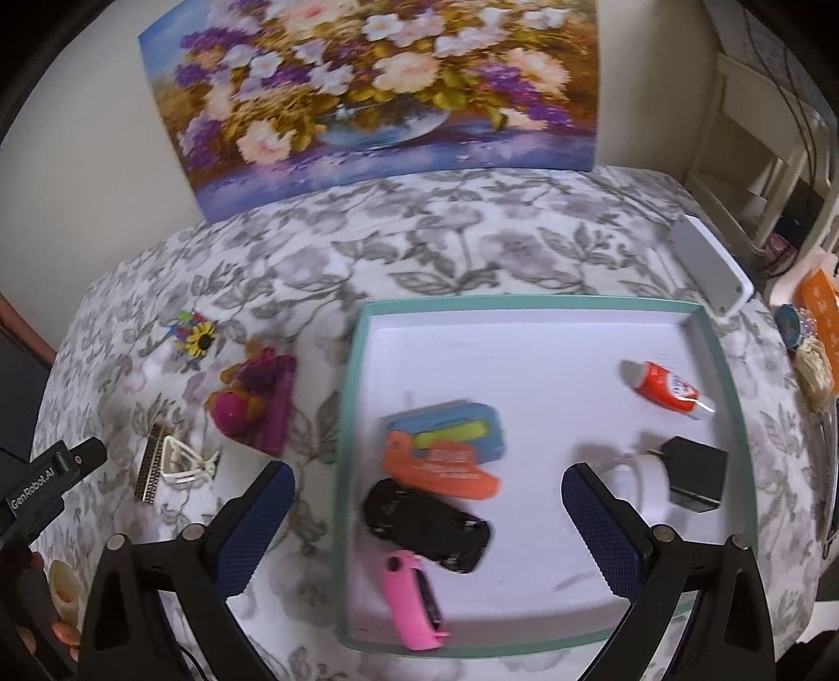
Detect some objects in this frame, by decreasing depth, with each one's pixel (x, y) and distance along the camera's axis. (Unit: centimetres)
- white tray: [549, 366], 21.9 cm
- white hair claw clip: [181, 464], 21.6 cm
- red glue bottle: [653, 381], 18.4 cm
- blue plastic case: [489, 448], 18.1 cm
- orange plastic toy: [447, 468], 17.5 cm
- black toy car: [416, 521], 15.9 cm
- white tape roll: [641, 480], 13.5 cm
- pink box cutter: [408, 594], 12.2 cm

